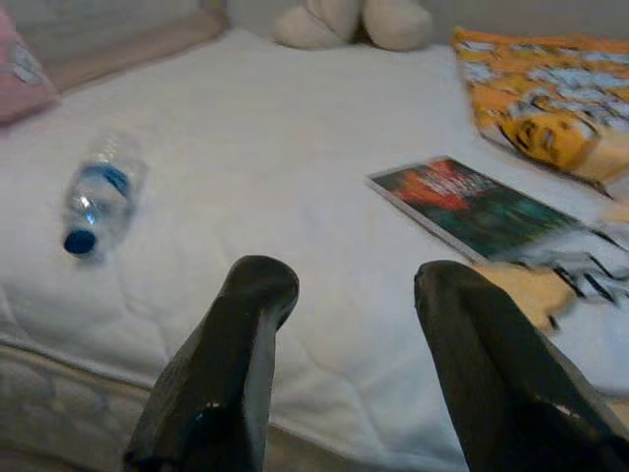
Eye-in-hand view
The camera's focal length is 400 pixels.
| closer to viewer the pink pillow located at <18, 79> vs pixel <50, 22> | pink pillow located at <18, 79> |
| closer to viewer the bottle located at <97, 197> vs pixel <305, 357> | pixel <305, 357> |
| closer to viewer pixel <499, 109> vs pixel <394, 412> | pixel <394, 412> |
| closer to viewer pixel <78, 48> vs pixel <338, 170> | pixel <338, 170> |
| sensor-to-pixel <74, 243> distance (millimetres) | 399 |
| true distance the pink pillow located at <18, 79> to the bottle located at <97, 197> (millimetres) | 420 |
